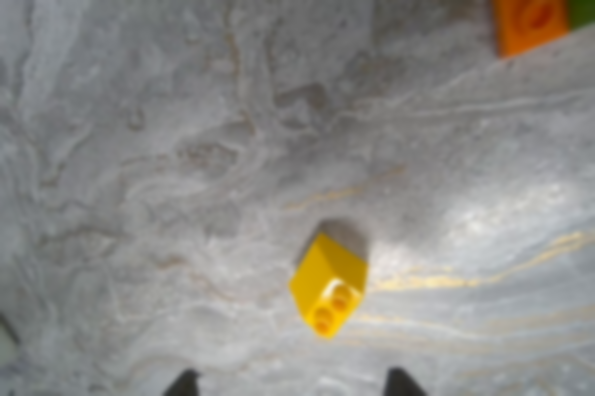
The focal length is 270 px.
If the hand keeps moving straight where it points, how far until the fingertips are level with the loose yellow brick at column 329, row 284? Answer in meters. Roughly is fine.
0.04 m
